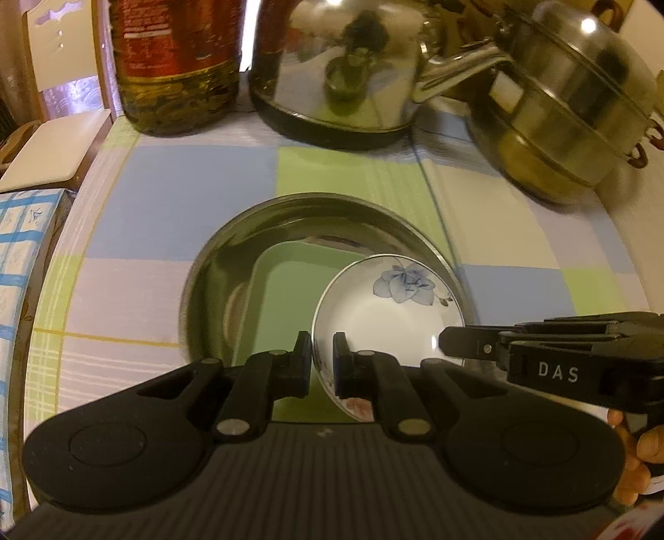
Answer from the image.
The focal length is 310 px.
What distance separates the steel basin at (216, 270) from the camera? A rough figure will do.
20 centimetres

What distance separates the worktop at (186, 207) from the camera? A rough figure will do.
26 centimetres

What distance separates point (425, 344) from the camera? A rough figure will do.
19 centimetres

